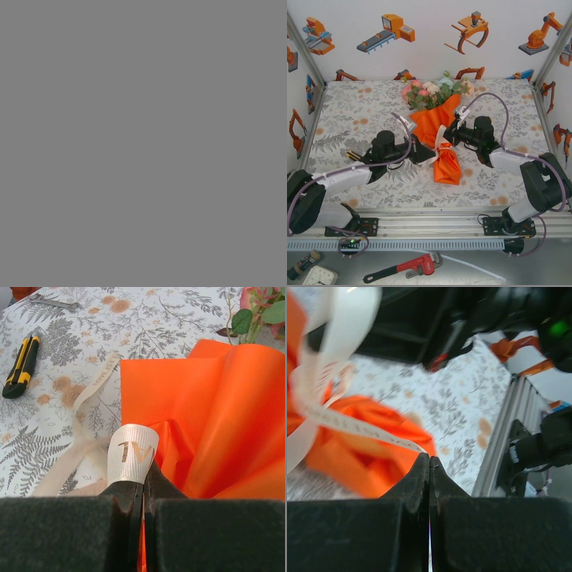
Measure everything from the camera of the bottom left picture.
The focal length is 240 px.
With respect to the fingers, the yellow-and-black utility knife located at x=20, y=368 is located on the left.
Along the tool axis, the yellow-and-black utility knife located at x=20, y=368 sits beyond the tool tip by 26 cm.
